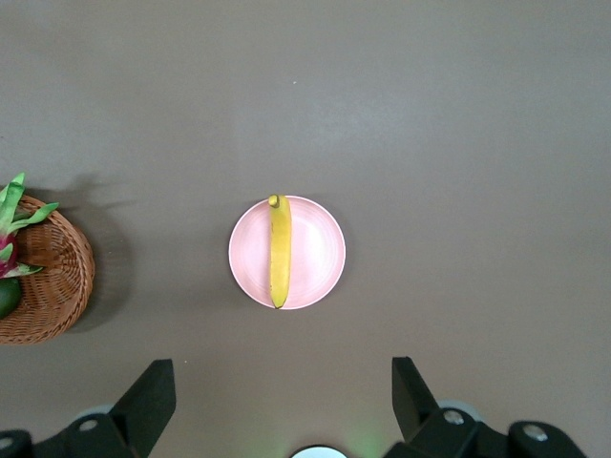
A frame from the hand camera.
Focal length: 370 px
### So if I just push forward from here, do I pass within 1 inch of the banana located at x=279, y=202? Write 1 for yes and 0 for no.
0

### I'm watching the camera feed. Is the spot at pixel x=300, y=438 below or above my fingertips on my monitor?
below

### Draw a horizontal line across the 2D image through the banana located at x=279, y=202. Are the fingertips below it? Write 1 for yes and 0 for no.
1

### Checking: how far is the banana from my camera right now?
approx. 22.7 inches

